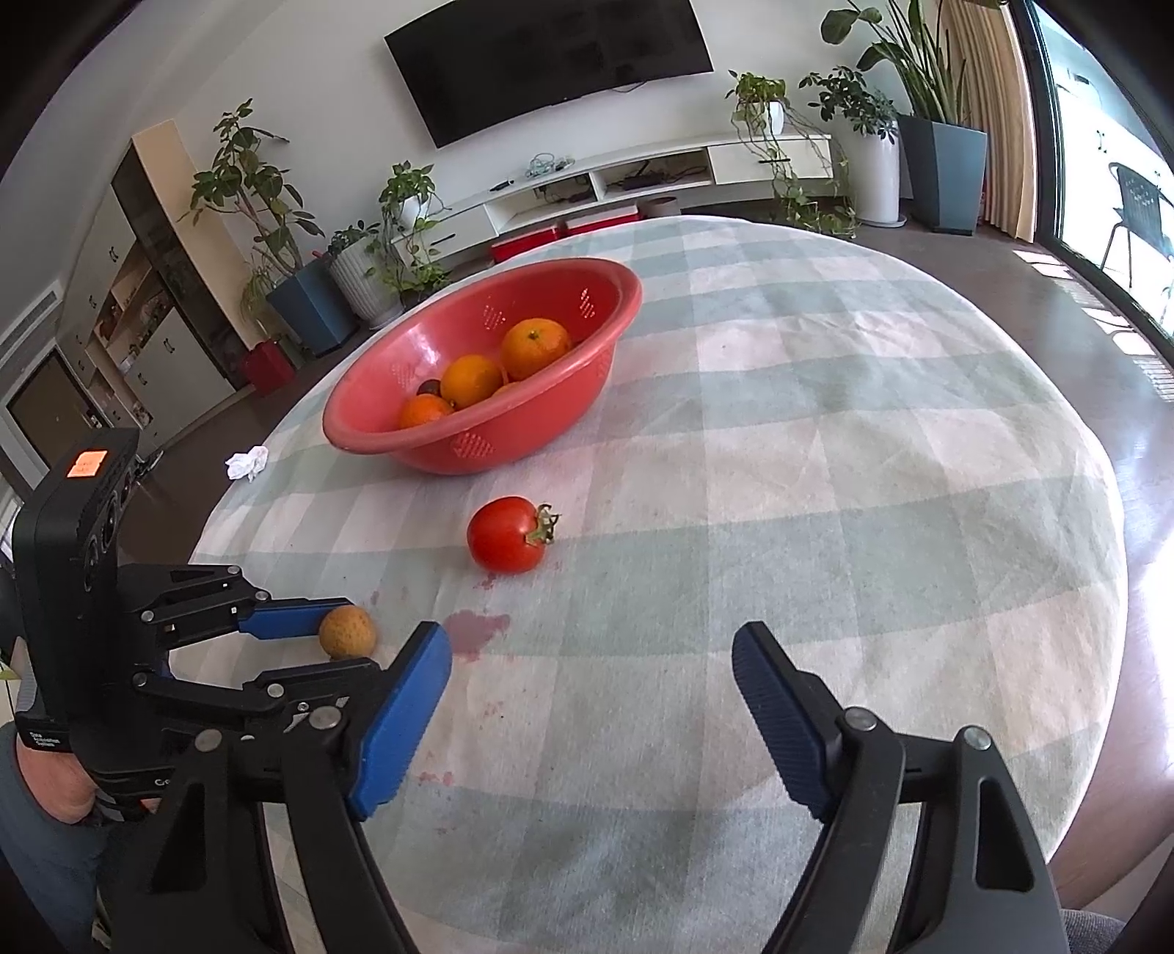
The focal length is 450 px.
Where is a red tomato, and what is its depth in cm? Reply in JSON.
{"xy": [507, 534], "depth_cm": 17.2}
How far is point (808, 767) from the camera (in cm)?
6.4
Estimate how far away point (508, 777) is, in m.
0.132
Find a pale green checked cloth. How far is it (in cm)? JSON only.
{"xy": [813, 445], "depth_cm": 18.0}
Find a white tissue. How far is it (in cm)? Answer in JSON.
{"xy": [242, 465], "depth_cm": 33.7}
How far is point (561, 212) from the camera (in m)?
1.647
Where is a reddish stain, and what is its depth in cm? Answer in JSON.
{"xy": [470, 630], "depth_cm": 17.7}
